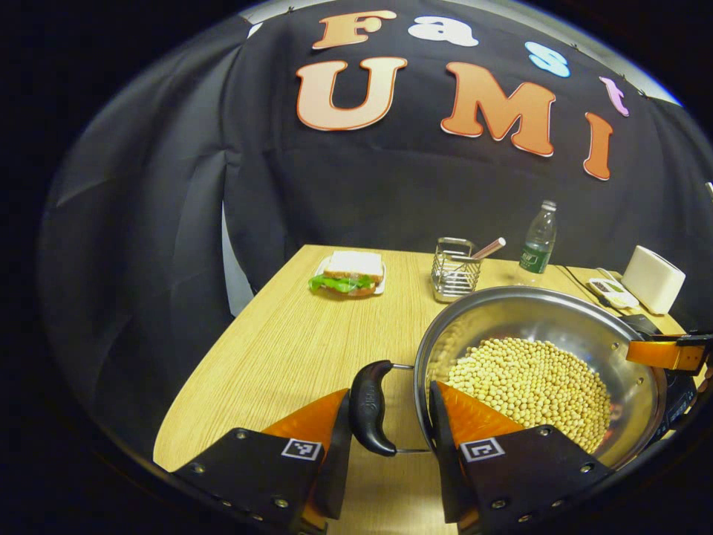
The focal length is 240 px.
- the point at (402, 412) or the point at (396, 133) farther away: the point at (396, 133)
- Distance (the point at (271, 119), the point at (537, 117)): 0.796 metres
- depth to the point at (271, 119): 0.560 metres
